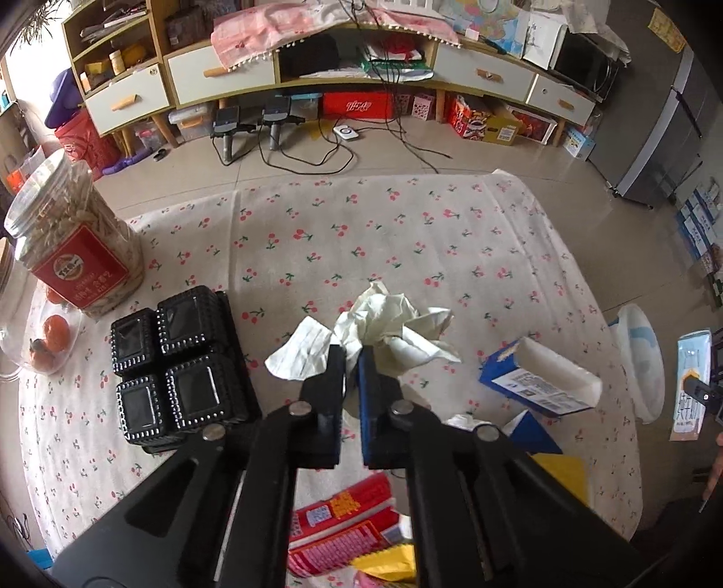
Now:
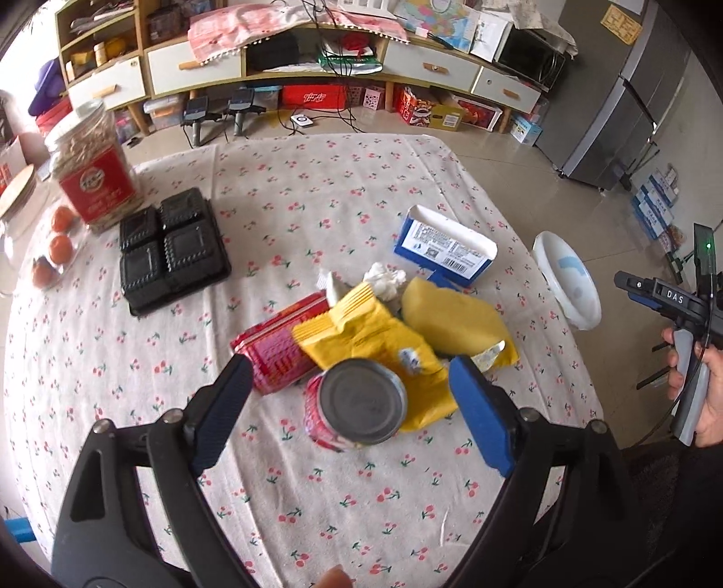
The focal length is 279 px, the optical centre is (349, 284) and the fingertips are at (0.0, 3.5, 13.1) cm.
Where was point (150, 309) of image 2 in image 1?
[165, 448]
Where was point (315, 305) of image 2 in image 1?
[379, 513]
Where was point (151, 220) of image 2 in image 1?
[146, 336]
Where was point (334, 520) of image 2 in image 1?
out of view
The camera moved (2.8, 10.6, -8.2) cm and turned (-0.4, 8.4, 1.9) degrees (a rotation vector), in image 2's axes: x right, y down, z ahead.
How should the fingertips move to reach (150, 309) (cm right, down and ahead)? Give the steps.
Match in image 1: (165, 448)
Lens distortion: too large to triangulate
Depth ≈ 21.1 cm
Right of the camera ≈ -18.7 cm
Down from the camera ≈ 2.3 cm
From the fingertips = (right, down, depth) - fingertips = (-18.7, 2.3, 21.1) - (0.0, 3.5, 13.1) = (-18.7, -1.2, 8.0) cm
Between the fingers? no
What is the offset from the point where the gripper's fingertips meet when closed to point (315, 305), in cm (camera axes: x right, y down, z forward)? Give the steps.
Match in image 1: (379, 513)
Lens distortion: too large to triangulate
Depth ≈ 19.7 cm
Right of the camera = (x - centre x) * depth / focal length = (315 - 349) * 19.7 / 279 = -2.4 cm
Down from the camera = (y - centre y) * depth / focal length = (305 - 284) * 19.7 / 279 = 1.5 cm
From the fingertips = (right, down, depth) - fingertips = (-2.4, 1.5, 19.7) - (0.0, 3.5, 13.1) = (-2.4, -2.0, 6.6) cm
Between the fingers? no
